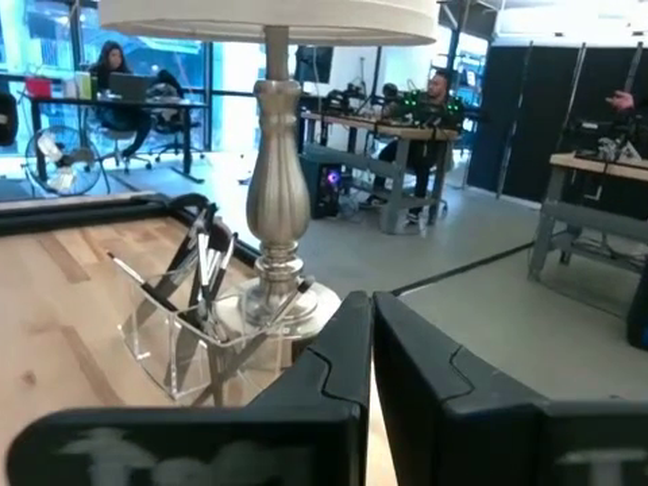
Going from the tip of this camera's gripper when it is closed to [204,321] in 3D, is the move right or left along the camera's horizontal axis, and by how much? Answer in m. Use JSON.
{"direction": "left", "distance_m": 0.104}

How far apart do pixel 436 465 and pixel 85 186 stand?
4.180m

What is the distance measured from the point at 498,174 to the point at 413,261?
8.238ft

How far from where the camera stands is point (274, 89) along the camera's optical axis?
1.182 ft

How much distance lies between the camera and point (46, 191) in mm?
3509

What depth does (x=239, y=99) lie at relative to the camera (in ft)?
16.620

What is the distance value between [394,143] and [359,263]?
122.5 centimetres

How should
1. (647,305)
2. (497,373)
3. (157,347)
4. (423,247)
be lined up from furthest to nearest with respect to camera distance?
(423,247) → (647,305) → (157,347) → (497,373)

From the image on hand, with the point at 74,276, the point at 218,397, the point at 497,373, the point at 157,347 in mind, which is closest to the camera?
the point at 497,373

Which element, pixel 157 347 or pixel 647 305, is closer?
pixel 157 347

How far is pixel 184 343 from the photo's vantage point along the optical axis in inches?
13.50

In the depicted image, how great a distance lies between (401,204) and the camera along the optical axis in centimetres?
349.7

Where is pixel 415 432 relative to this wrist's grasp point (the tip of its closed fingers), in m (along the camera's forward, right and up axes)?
(-0.037, 0.001, -0.014)

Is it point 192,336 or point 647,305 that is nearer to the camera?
point 192,336

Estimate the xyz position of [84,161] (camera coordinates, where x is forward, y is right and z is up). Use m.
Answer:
(3.783, -2.047, 0.700)

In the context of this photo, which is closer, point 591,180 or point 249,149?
point 591,180

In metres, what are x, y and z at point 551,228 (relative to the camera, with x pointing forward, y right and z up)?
(2.756, 1.459, 0.092)

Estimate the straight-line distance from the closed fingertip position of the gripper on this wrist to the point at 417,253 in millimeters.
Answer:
3111

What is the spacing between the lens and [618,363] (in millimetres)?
1992

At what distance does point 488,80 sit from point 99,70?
395.9 cm

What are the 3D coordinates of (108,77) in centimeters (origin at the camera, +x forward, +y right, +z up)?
(387.4, -189.3, 145.6)

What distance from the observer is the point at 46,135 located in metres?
3.621

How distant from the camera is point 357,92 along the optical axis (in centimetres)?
391.6

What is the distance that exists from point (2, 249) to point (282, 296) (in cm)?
43.6

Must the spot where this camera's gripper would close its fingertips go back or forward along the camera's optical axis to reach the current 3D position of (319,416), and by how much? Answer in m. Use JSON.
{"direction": "back", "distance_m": 0.075}

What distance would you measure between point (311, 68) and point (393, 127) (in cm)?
141.5

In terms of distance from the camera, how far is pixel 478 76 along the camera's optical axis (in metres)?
4.828
